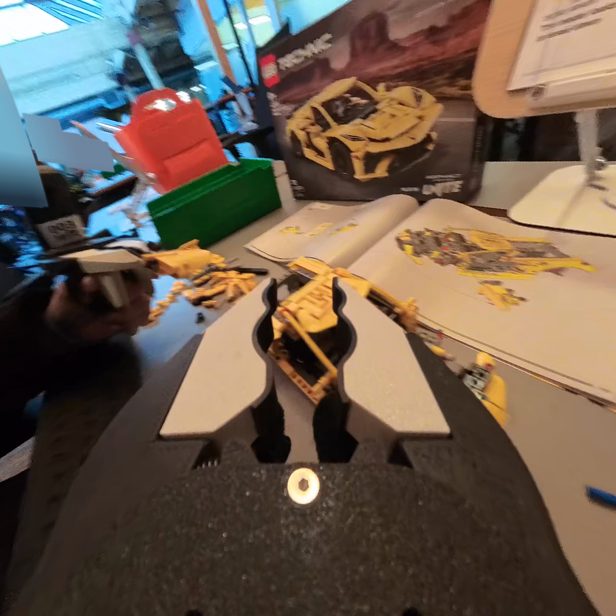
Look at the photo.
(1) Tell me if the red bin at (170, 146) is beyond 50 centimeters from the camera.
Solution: yes
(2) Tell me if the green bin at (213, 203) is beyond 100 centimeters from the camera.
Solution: no
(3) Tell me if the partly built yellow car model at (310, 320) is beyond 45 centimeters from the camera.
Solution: no
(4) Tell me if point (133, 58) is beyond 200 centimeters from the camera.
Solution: yes
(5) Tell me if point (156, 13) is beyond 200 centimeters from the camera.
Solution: yes
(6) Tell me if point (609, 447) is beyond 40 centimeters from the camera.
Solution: no
